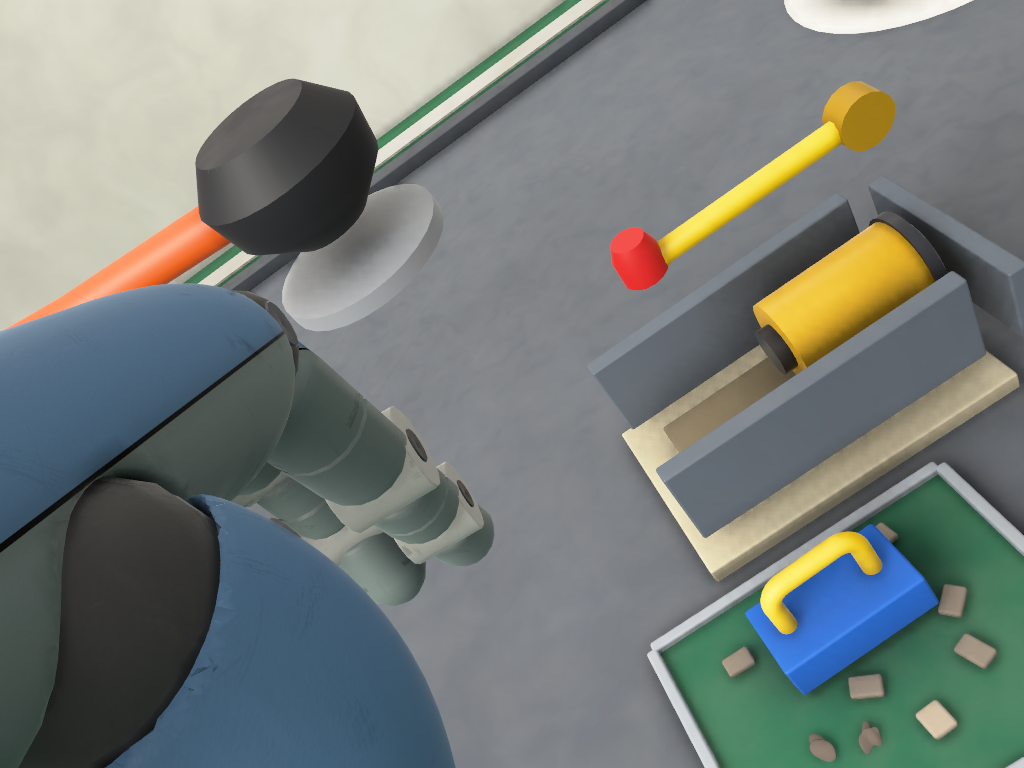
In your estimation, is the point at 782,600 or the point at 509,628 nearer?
the point at 782,600

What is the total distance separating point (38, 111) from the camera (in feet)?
10.977

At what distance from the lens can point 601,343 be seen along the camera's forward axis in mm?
843

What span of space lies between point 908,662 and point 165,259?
50.8cm

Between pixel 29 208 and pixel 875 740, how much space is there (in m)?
3.782

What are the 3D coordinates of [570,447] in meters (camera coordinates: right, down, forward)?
(0.050, 0.055, 0.778)

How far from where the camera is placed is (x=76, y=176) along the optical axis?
3.512 metres

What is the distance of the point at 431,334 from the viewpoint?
1.000 metres

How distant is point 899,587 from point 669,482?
5.64 inches

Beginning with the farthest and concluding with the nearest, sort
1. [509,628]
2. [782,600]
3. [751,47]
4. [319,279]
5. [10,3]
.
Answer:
1. [10,3]
2. [751,47]
3. [509,628]
4. [319,279]
5. [782,600]

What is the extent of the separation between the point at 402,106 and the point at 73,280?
153.9 centimetres

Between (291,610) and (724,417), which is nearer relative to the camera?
(291,610)

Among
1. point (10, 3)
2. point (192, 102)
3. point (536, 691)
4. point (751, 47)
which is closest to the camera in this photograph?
point (536, 691)

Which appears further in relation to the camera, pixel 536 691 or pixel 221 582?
pixel 536 691

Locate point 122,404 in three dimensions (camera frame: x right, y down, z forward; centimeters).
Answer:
(-5.4, 0.3, 12.4)

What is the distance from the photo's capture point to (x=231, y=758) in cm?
10.7

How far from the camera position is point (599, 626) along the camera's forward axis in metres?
0.649

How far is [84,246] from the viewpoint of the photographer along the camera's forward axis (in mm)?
3671

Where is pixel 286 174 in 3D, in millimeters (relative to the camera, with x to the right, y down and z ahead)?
(-126, -117, 505)

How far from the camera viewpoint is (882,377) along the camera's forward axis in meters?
0.571

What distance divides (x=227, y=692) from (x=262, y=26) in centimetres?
369.1

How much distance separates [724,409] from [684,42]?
635 millimetres

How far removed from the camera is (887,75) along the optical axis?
0.875 meters
